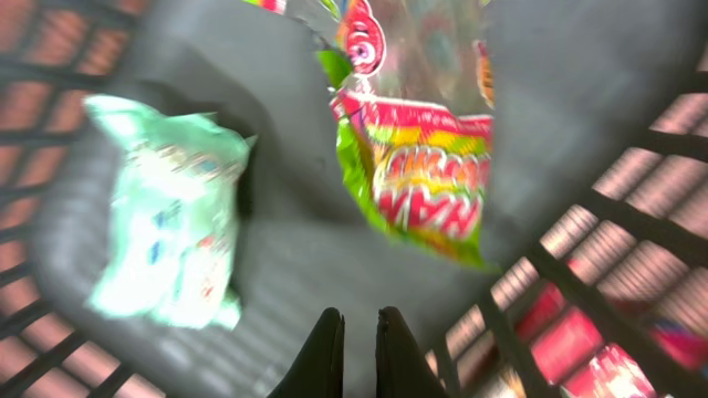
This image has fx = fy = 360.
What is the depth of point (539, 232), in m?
0.192
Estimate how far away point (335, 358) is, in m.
0.071
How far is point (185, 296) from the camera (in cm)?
18.9
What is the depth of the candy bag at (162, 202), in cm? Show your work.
Physical size ≈ 10.7 cm
Edges: (154, 319), (169, 117)
Size in the image = √((169 − 154)² + (319 − 117)²) = 203 px
Depth = focal length × physical size / size in the image = 360 × 10.7 / 203 = 19.0 cm
